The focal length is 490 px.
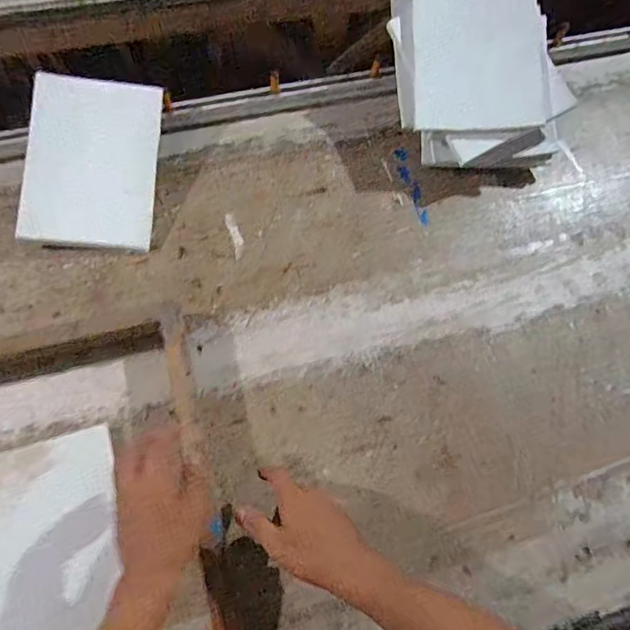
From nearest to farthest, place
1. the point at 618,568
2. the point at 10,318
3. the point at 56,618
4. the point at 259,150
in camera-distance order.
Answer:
the point at 56,618 < the point at 618,568 < the point at 10,318 < the point at 259,150

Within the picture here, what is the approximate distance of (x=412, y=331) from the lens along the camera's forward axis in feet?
2.365

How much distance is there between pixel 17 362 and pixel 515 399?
669mm

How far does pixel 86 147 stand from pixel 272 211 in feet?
0.996

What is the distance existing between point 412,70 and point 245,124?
29.0cm

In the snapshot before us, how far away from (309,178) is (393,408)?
1.312 ft

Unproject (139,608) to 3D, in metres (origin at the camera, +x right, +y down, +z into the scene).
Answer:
(-0.154, 0.257, 0.433)

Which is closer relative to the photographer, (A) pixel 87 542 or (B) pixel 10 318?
(A) pixel 87 542

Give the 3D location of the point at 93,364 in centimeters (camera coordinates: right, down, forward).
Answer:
(-30.2, 6.6, 65.4)

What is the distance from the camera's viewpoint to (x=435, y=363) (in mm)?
701

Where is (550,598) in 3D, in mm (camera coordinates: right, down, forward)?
(272, 328, 593)

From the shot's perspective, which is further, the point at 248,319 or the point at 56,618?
the point at 248,319

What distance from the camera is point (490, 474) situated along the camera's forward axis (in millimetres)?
646

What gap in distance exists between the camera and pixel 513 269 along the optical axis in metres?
0.765

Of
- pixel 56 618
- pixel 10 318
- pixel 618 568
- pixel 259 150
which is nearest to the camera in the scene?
pixel 56 618

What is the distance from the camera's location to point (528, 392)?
0.697m

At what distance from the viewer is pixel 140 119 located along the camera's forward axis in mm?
739

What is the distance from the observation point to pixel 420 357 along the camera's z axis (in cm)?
70.3

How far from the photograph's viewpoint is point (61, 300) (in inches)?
27.43

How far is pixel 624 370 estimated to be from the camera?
717mm

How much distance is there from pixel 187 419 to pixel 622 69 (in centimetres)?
99.5

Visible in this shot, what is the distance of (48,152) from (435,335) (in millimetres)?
647
